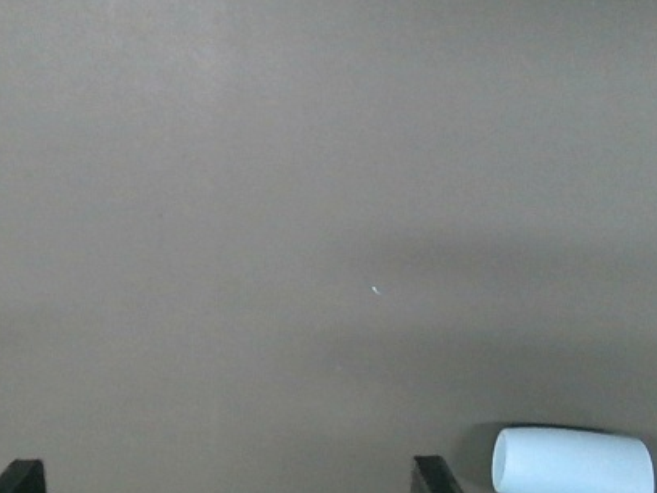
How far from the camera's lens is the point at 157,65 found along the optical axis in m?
0.49

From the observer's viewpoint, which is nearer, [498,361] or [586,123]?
[586,123]

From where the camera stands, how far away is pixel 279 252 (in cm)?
52.0

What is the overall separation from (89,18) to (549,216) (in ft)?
1.30

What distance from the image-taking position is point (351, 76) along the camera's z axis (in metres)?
0.49

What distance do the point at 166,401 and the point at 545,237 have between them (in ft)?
1.16

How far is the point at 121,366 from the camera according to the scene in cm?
54.7

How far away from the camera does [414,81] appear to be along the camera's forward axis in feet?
1.61

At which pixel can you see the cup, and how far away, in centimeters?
[572, 480], 49.1 centimeters

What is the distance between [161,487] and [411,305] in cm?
29.1

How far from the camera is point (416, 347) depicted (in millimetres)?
535

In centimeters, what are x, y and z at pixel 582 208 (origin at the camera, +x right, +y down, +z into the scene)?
(19.7, -2.9, 50.7)

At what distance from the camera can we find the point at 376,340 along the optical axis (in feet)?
1.75

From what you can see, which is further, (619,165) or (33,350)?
(33,350)

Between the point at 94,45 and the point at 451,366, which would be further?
the point at 451,366

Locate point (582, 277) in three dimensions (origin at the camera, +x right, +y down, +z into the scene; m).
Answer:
(0.202, 0.026, 0.518)

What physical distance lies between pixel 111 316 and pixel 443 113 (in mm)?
327

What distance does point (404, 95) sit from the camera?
49.2 cm
